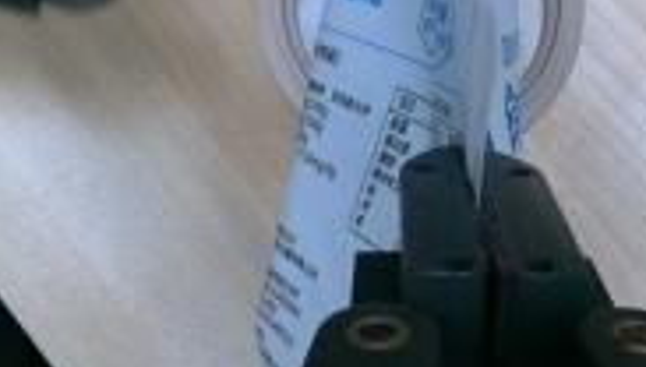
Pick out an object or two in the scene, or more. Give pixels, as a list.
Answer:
- packet [390, 118]

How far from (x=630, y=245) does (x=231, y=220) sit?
0.467ft

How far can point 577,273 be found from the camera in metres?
0.078

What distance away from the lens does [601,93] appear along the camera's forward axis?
270mm

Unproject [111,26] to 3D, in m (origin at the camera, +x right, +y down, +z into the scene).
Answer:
(-0.075, -0.056, 0.284)

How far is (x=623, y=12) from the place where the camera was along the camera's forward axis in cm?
27.2

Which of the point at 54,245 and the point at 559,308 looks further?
the point at 54,245

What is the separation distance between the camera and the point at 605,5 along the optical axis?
27.2cm

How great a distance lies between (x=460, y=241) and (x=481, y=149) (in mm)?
33

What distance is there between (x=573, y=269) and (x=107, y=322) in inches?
8.87

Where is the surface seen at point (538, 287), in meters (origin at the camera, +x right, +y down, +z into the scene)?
(0.022, 0.011, 0.077)

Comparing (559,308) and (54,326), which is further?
(54,326)

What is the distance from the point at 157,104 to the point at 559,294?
0.732 feet

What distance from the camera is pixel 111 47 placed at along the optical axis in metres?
0.283

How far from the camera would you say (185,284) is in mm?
275

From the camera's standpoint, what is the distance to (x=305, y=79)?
0.604 ft

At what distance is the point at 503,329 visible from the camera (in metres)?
0.080
